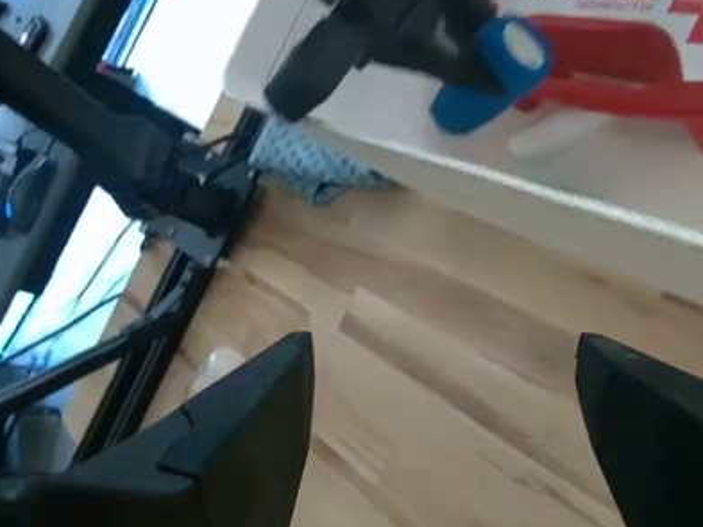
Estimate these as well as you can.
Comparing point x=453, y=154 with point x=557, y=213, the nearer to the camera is point x=557, y=213.
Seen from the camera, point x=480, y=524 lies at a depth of 393mm.
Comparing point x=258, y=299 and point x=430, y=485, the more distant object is point x=258, y=299.
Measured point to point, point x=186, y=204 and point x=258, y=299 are 132mm apart.
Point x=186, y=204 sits 647mm from the camera.
